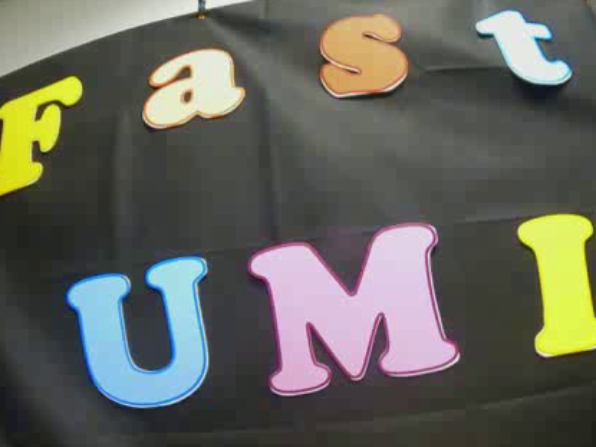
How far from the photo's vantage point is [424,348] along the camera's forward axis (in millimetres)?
824

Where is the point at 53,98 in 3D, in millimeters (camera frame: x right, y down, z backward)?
(-665, -408, -1111)

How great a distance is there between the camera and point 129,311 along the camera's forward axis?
3.001 feet

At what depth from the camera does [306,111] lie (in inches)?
39.21

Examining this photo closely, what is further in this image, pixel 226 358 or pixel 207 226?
pixel 207 226

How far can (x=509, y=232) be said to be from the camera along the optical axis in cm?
87.1

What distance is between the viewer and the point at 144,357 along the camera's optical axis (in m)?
0.883

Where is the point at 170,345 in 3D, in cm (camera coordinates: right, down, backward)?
(-26.0, 26.4, -88.3)

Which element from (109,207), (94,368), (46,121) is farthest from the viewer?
(46,121)

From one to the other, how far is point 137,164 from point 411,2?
801 mm

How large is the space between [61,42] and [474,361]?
147.5 cm

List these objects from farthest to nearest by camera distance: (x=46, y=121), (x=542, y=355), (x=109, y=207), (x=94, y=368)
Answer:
(x=46, y=121) > (x=109, y=207) > (x=94, y=368) > (x=542, y=355)

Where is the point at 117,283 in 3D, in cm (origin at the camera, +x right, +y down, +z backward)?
(-38.3, 12.9, -93.4)

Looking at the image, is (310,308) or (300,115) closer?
(310,308)

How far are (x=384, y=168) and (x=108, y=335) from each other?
0.685m

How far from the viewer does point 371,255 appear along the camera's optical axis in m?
0.888

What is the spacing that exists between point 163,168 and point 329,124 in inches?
14.56

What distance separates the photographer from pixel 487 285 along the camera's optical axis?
84.5 centimetres

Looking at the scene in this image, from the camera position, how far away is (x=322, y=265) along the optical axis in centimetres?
89.4

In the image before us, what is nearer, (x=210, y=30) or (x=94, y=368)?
(x=94, y=368)

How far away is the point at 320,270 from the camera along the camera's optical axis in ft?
2.922

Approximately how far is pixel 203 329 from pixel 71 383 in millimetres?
342

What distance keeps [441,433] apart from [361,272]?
387mm
